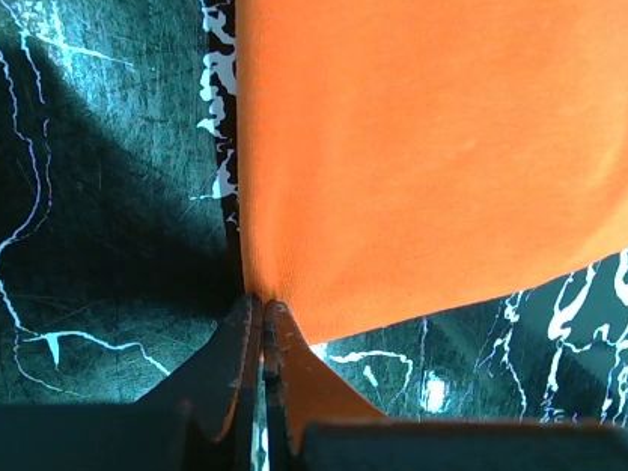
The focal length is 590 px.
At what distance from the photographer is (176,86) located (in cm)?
11.9

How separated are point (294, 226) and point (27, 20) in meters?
0.072

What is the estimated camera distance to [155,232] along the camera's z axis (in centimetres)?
12.9

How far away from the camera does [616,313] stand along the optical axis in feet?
0.886

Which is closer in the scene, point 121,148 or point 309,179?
point 121,148

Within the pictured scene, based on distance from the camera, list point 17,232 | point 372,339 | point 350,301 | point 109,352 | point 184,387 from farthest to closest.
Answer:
point 372,339 > point 350,301 > point 109,352 > point 17,232 > point 184,387

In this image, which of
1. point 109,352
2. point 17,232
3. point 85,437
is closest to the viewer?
point 85,437

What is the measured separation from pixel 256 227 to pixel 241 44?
0.135 ft

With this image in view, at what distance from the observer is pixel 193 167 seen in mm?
128

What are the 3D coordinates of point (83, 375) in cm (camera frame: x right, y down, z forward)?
(-5.4, 3.3, 13.3)

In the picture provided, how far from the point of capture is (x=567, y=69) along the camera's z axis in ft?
0.563

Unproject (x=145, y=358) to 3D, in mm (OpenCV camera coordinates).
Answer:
(-41, 30, 141)

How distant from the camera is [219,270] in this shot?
14.3 cm

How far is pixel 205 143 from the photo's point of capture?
12.8cm

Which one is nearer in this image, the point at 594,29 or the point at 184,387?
the point at 184,387

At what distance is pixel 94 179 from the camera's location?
117mm

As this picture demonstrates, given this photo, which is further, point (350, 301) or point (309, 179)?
point (350, 301)

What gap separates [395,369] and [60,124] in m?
0.133

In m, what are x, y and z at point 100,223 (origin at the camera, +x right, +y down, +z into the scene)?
(-0.045, -0.003, 0.121)

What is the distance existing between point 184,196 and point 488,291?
0.353 ft

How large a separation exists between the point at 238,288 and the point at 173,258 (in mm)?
21

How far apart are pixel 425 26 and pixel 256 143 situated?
50 mm

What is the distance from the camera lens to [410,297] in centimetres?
17.3
